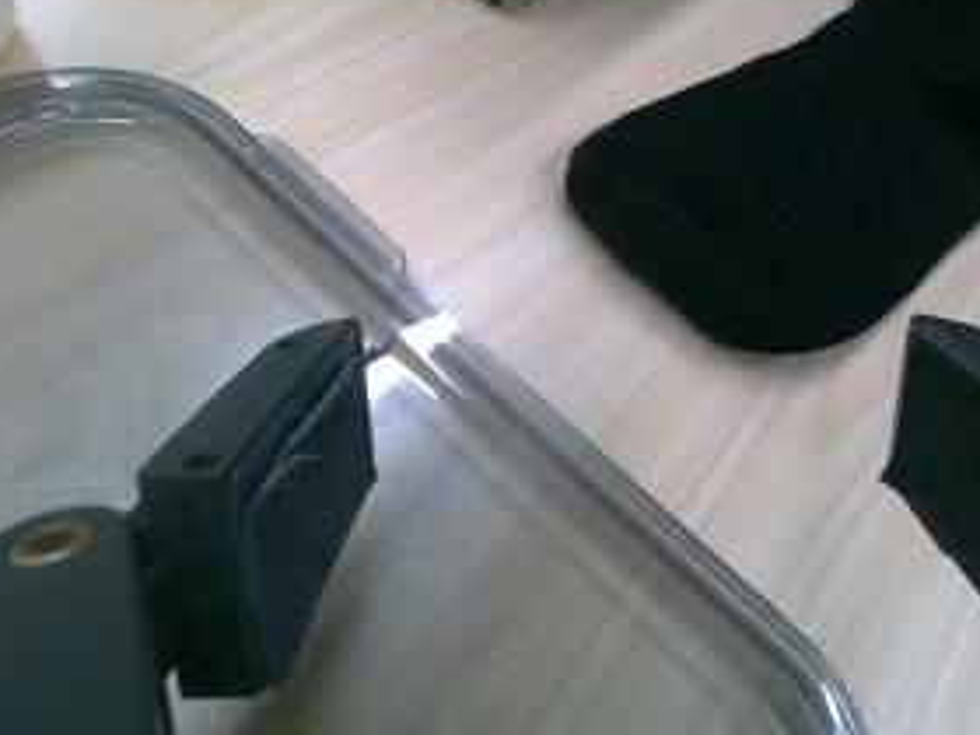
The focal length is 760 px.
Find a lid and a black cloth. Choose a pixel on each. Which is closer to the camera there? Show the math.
Lid: at (78, 243), depth ~ 13.5 cm
Black cloth: at (785, 190), depth ~ 19.7 cm
Comparison: 13.5 < 19.7
Answer: lid
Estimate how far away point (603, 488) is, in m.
0.141
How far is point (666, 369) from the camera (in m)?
0.162
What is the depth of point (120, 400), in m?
0.124
